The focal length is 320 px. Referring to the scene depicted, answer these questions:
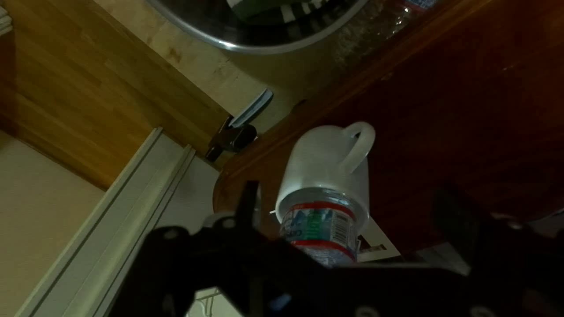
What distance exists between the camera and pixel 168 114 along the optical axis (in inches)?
71.00

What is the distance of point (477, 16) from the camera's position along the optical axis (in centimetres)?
24.6

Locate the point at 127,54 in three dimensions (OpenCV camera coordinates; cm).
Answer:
(-77.0, -51.7, 158.1)

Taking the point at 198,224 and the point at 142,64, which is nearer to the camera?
the point at 142,64

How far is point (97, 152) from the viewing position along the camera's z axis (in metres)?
2.148

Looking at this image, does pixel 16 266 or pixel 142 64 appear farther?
pixel 16 266

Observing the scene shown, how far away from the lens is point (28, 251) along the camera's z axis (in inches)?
76.27

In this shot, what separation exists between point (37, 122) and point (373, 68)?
241.2cm

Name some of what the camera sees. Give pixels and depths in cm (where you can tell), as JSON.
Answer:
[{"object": "clear plastic water bottle", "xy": [317, 229]}, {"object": "white ceramic mug", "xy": [319, 158], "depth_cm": 28.5}]

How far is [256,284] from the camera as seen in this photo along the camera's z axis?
96mm

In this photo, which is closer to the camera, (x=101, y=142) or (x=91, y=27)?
(x=91, y=27)

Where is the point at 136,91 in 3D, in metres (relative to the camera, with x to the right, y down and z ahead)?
(-0.795, -0.366, 1.735)

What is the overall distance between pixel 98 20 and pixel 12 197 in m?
1.329

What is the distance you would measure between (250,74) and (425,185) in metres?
0.290

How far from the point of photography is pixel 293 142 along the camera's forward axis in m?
0.364

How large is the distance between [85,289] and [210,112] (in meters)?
0.983

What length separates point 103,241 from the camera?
1.444 m

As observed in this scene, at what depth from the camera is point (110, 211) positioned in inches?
60.19
